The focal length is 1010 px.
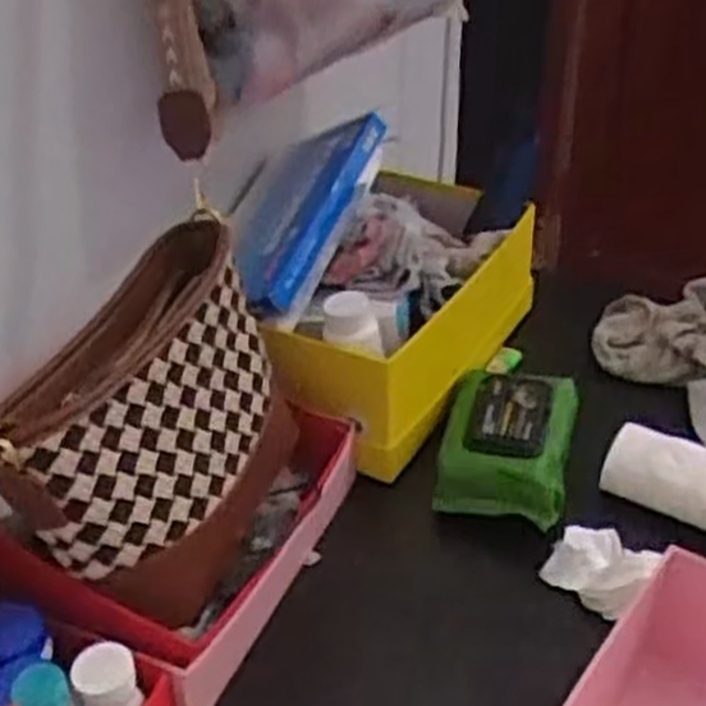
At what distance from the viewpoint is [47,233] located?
0.828 meters

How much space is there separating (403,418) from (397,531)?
0.092m

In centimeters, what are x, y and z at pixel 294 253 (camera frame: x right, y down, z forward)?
(-4.6, -7.9, 79.9)

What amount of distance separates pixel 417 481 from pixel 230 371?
0.210m

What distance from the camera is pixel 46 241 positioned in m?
0.830

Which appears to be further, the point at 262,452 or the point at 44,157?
the point at 44,157

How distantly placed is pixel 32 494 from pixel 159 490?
0.257 ft

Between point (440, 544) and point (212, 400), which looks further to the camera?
point (440, 544)

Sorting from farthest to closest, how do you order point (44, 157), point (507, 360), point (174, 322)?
point (507, 360), point (44, 157), point (174, 322)

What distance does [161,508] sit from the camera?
627 mm

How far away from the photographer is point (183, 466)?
2.104 feet

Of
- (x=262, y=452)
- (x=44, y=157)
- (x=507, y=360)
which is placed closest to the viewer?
(x=262, y=452)

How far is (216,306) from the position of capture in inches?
26.14

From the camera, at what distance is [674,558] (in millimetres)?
634

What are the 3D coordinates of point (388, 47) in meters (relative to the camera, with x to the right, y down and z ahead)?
(0.031, -0.270, 0.879)

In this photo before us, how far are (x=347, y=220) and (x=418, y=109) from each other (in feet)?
1.016

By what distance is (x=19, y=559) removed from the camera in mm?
646

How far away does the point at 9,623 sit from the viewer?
615mm

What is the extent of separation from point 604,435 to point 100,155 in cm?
49.5

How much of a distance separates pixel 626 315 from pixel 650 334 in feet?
0.096

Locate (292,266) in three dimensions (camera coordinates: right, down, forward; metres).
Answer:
(-0.048, -0.068, 0.792)

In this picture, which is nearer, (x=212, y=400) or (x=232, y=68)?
(x=212, y=400)

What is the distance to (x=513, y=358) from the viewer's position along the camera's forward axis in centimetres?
94.2
